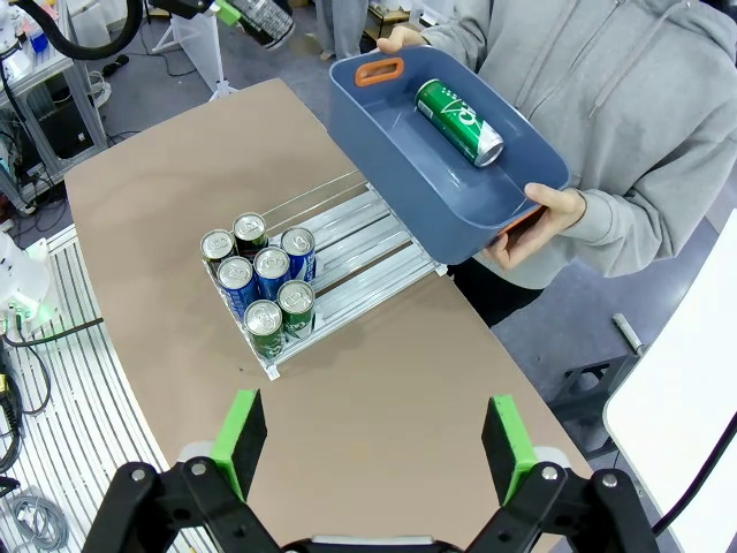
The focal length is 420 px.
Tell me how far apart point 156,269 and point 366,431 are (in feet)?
1.560

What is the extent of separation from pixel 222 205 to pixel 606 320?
1.871 m

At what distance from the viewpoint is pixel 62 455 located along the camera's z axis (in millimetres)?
638

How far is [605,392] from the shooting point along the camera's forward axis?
1.266 m

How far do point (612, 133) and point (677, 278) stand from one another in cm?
222.9

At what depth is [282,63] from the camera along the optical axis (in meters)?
2.258

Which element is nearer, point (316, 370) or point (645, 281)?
point (316, 370)

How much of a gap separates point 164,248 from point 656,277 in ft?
8.084

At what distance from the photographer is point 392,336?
2.317 feet

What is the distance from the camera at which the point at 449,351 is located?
70.8 cm

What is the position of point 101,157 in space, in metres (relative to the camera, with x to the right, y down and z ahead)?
(-0.615, -0.300, 0.791)

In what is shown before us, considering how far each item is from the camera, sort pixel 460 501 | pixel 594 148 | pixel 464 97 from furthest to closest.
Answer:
pixel 460 501
pixel 464 97
pixel 594 148

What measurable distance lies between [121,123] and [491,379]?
7.435 ft

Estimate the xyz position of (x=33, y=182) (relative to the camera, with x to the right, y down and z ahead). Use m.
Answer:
(-1.613, -0.503, 1.493)

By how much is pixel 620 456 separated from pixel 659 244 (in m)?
1.513

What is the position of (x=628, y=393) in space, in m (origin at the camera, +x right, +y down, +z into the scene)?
(0.544, 0.223, 0.727)

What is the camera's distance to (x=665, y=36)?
1.155ft

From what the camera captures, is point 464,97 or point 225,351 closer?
point 464,97

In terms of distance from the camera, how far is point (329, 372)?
2.187 feet

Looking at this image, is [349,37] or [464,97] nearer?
[464,97]

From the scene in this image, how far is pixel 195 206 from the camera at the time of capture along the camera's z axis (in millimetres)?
767

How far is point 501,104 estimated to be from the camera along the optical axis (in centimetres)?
52.2

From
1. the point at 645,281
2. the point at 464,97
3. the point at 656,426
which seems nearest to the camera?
the point at 464,97
